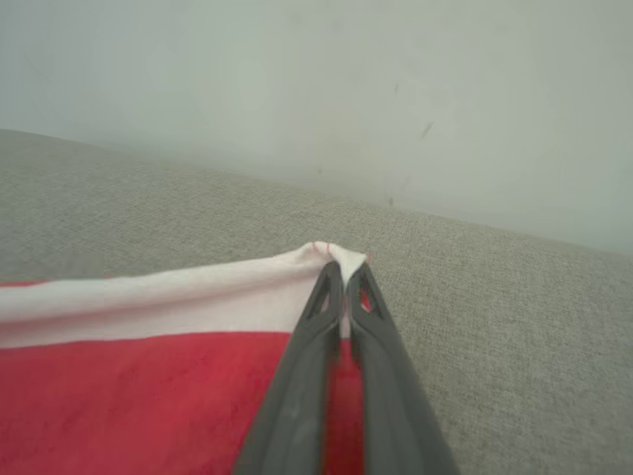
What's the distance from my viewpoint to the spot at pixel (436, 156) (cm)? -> 31.8 cm
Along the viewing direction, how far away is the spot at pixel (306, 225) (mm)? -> 179 mm
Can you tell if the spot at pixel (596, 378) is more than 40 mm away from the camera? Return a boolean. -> True
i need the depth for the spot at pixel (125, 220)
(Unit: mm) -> 191 mm
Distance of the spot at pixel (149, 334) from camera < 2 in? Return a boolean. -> False
